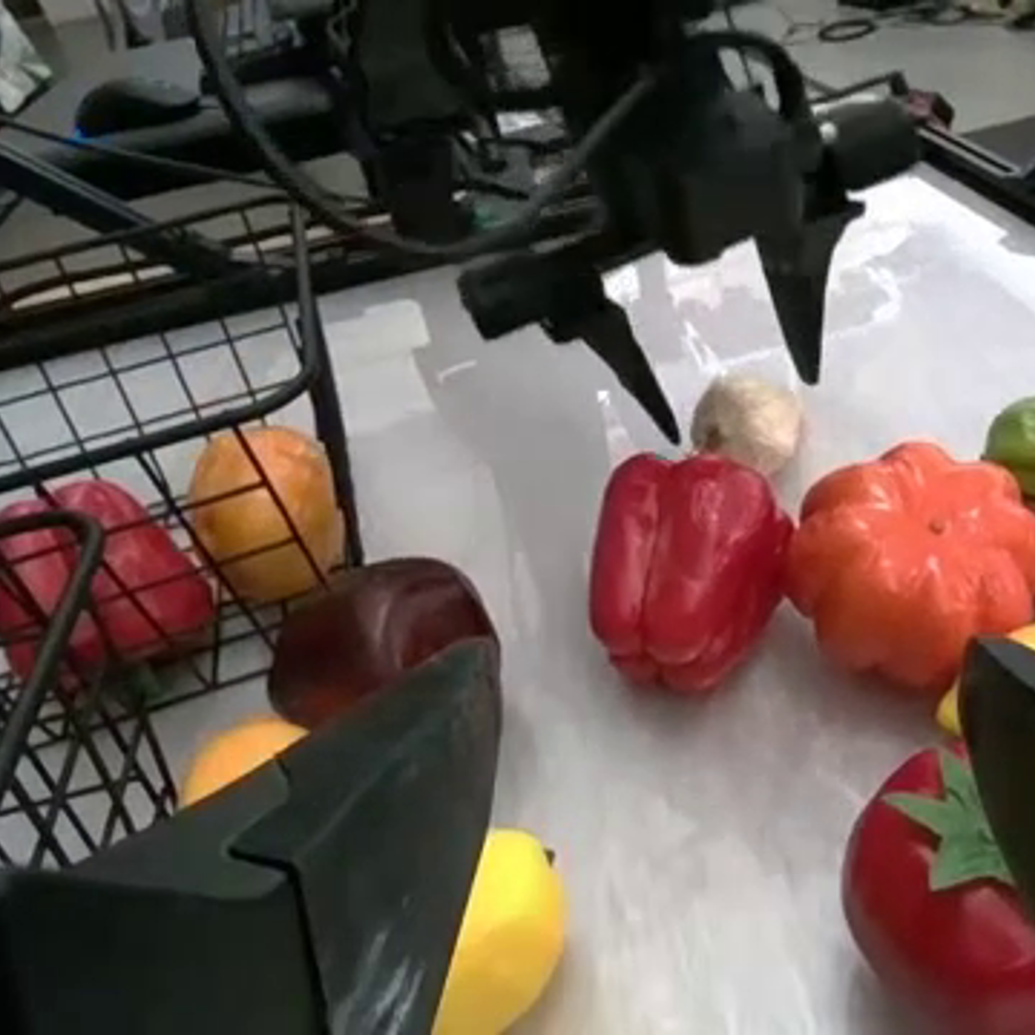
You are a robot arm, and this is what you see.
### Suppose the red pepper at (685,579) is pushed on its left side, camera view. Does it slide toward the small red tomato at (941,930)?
Yes.

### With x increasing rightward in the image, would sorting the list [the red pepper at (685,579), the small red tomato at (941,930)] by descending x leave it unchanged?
No.

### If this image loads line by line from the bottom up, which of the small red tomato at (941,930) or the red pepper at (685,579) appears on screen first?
The small red tomato.

